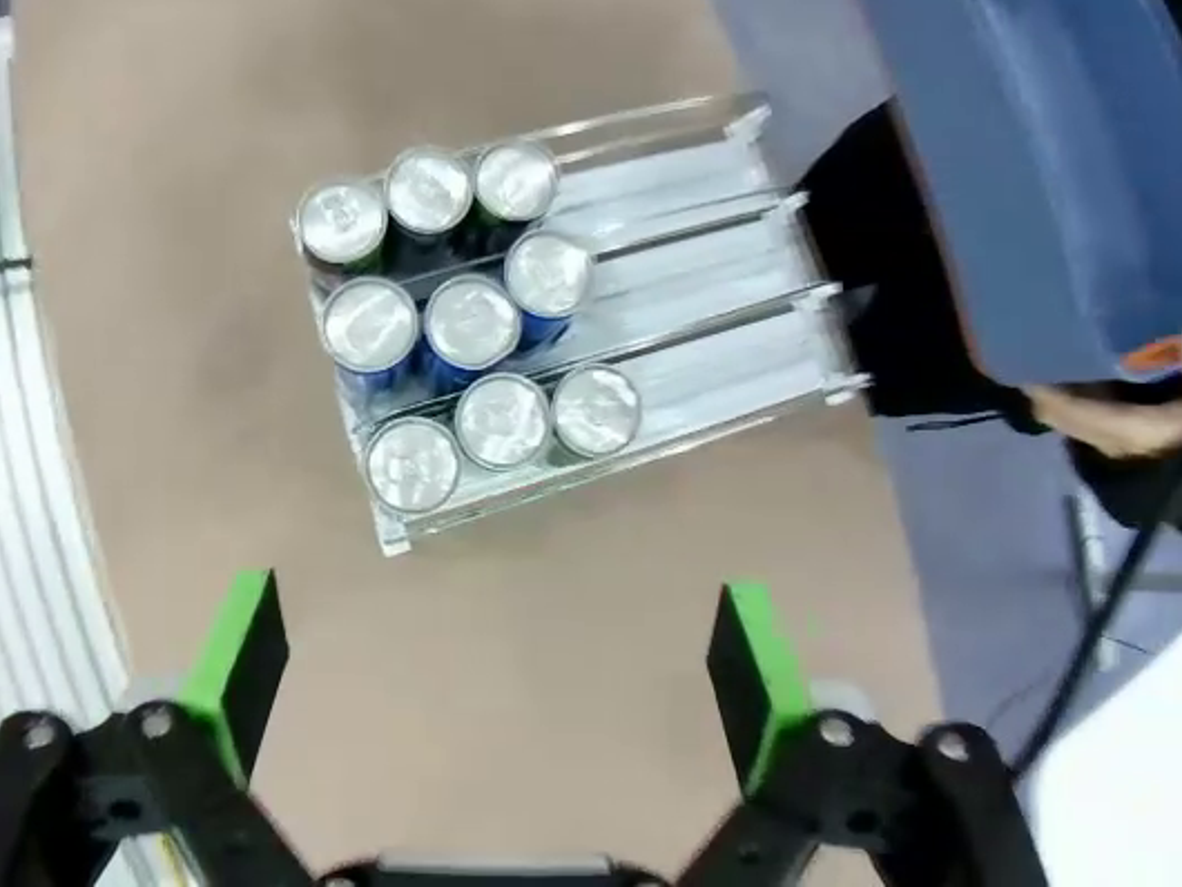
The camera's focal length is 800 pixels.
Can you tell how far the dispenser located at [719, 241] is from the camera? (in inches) 23.7 in
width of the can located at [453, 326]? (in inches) 2.2 in
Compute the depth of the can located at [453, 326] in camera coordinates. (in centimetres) 42.7 cm
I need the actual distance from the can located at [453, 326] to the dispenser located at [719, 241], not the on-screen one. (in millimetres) 277 mm
